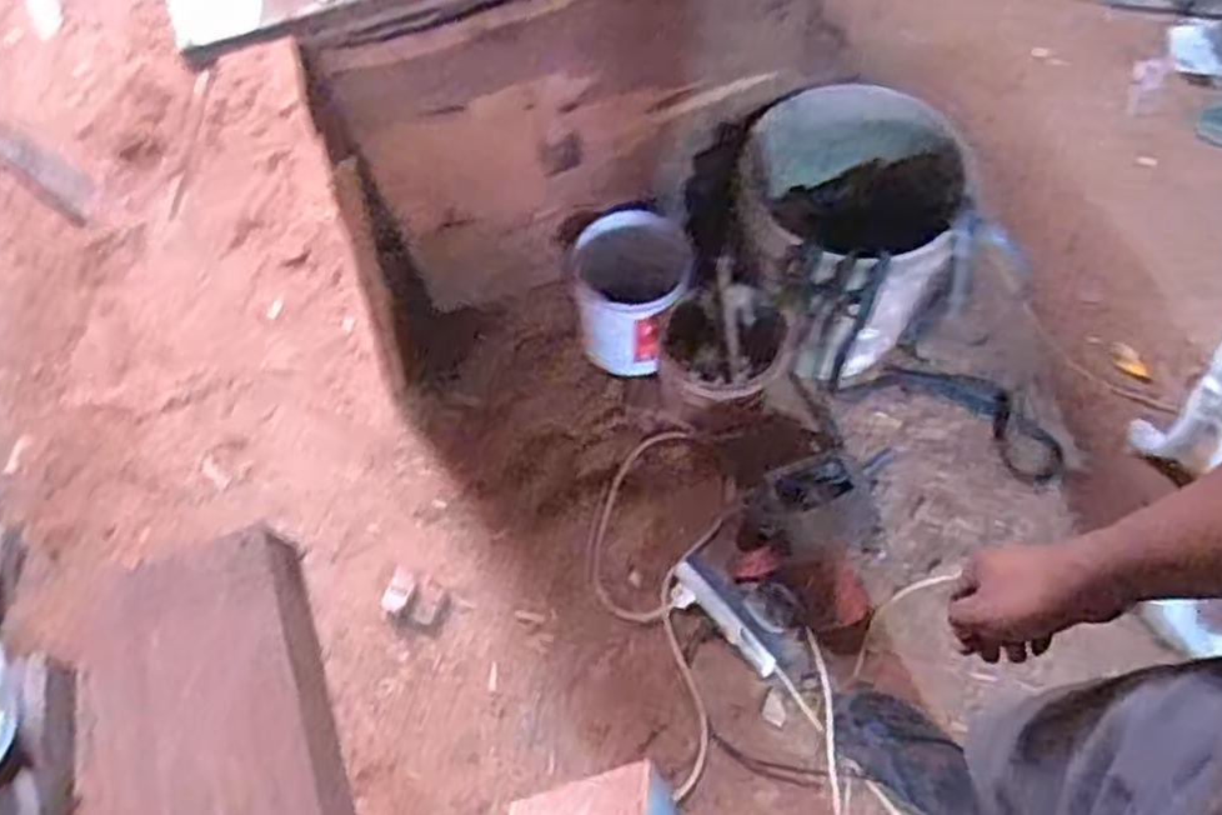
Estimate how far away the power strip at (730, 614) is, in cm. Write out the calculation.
Endpoints: (677, 564), (778, 667)
Real size ≈ 20.4 cm
Size in pixels = √((778 − 677)² + (667 − 564)²) = 144 px
Focal length ≈ 990 px
Distance from the camera = focal length × real size / size in pixels = 990 × 20.4 / 144 = 140.2 cm
